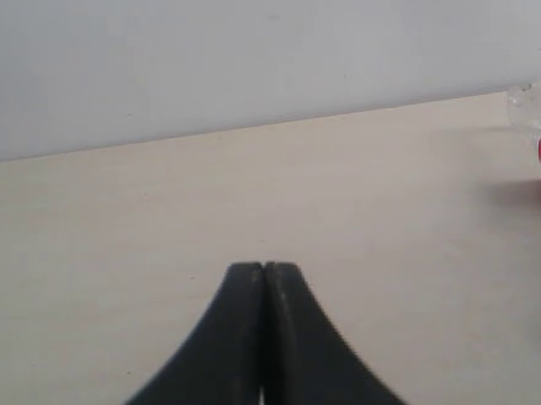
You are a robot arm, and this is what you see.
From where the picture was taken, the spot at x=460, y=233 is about 19.5 inches away.
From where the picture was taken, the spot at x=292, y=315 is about 3.7 inches away.
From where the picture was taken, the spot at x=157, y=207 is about 22.1 inches away.
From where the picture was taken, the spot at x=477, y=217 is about 20.1 inches away.
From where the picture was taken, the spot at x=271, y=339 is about 3.8 inches away.
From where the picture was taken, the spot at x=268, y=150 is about 25.3 inches away.
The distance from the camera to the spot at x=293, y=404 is 2.9 inches.
